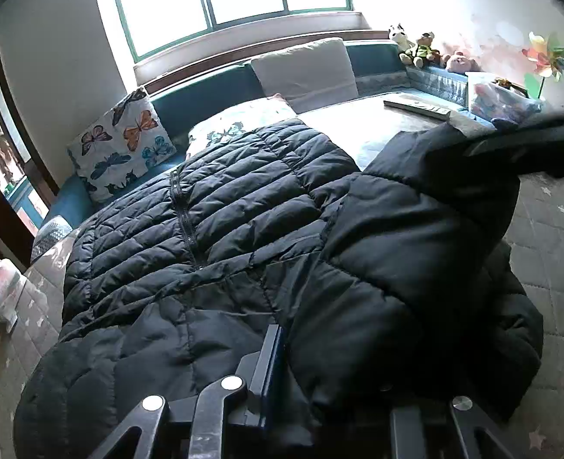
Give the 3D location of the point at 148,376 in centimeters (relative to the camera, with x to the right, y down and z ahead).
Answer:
(-11.8, 12.0, 18.0)

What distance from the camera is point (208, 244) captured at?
299 mm

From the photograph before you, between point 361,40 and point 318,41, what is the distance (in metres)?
0.586

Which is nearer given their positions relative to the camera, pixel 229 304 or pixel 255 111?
pixel 229 304

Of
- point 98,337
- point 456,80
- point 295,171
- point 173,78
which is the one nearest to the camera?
point 98,337

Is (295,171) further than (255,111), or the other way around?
(255,111)

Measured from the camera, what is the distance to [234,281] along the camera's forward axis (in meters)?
0.239

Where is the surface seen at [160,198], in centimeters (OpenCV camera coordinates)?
(-19.8, -5.5, 39.7)

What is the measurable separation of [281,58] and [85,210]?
1.609m

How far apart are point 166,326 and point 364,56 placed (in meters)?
2.168

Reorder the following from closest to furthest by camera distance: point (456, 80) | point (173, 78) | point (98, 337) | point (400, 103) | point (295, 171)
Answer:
point (98, 337) → point (295, 171) → point (400, 103) → point (456, 80) → point (173, 78)

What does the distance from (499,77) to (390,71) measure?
2.929 ft

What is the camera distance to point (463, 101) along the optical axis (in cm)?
133.5

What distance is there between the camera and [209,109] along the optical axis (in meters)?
1.629

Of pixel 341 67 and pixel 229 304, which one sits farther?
pixel 341 67

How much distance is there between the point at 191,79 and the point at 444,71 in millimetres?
1787

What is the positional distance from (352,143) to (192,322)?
443mm

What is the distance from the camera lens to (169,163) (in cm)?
159.0

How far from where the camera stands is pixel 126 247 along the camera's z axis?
0.318m

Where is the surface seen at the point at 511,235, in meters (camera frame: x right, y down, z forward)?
(0.295, -0.003, 0.248)

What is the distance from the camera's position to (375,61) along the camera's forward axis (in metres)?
1.703

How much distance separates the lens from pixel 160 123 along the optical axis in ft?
5.154

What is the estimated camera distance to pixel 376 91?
1752mm
